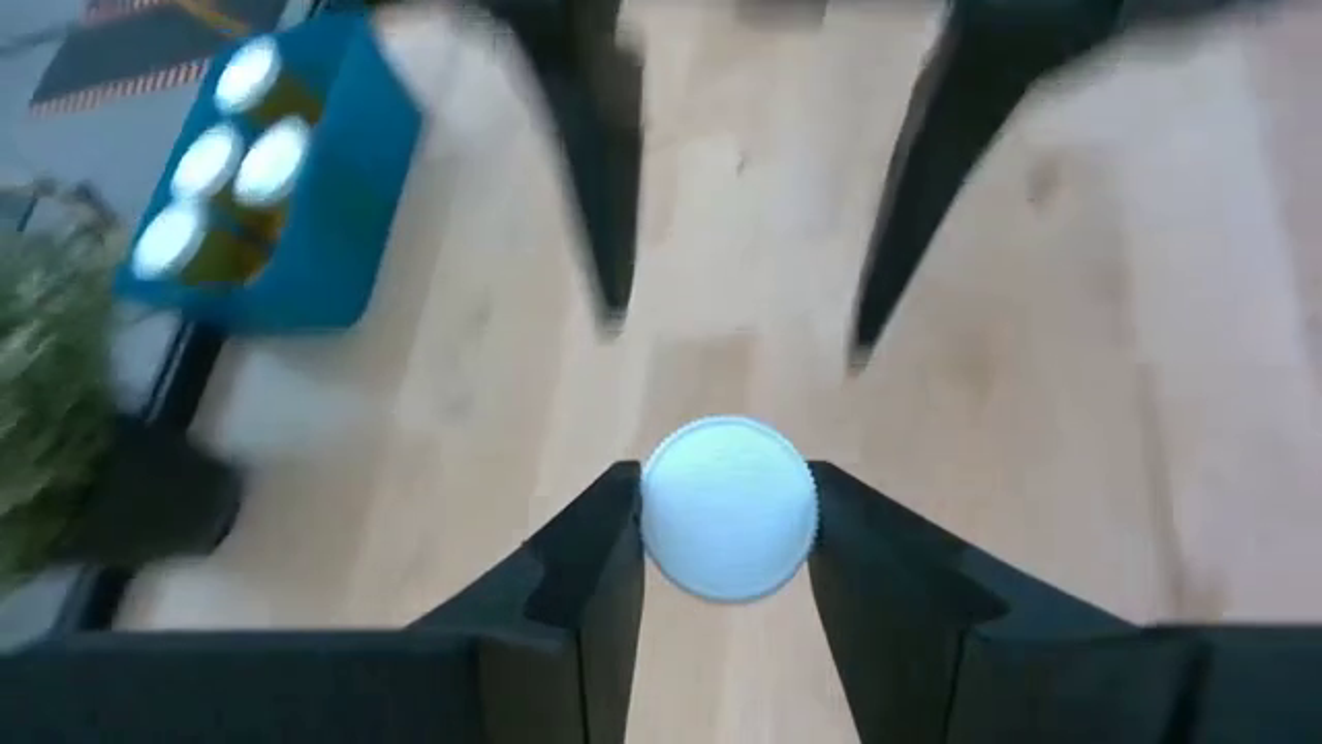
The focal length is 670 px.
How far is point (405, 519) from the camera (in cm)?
31.9
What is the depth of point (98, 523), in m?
0.292
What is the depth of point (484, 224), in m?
0.376
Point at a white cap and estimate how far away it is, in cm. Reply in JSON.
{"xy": [728, 476], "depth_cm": 9.3}
